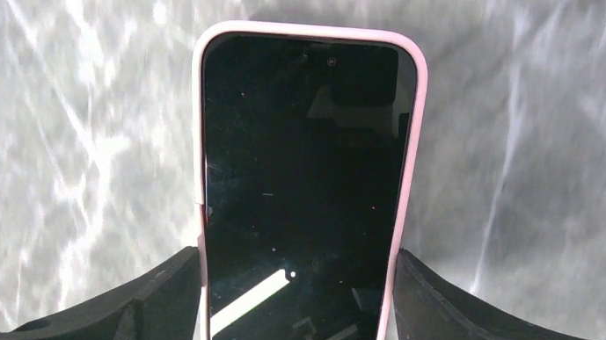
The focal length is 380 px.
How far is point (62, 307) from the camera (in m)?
0.213
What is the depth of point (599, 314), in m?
0.140
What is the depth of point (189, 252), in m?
0.136
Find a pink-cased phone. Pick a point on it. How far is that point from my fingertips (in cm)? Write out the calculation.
Where the fingertips would meet: pixel (298, 257), depth ≈ 14.9 cm
Pink-cased phone: pixel (304, 31), depth ≈ 11.7 cm
Ahead = object depth − fingertip depth = 11.7 − 14.9 = -3.2 cm
Right of the fingertips ≈ 0.3 cm
Down from the fingertips ≈ -7.3 cm
Total distance = √(ahead² + right² + down²) = √((-3.2)² + 0.3² + (-7.3)²) = 8.0 cm
